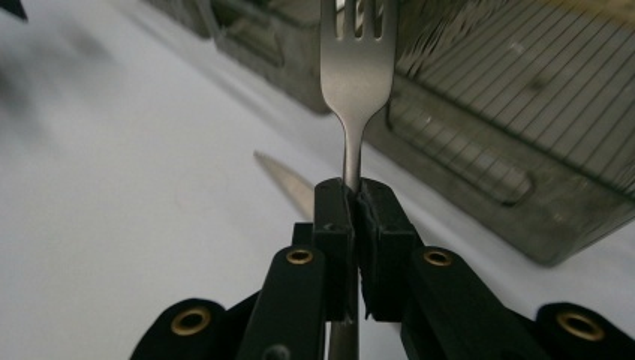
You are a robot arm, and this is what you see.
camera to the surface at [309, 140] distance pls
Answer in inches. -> 9.4
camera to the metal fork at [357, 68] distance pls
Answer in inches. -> 3.9
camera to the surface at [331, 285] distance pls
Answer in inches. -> 3.0
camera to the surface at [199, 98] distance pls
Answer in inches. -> 10.9
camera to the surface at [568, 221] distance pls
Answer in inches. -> 5.5
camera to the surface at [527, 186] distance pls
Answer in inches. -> 5.7
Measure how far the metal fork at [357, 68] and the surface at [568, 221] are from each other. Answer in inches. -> 4.6
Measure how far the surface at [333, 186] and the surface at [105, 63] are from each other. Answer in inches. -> 13.1
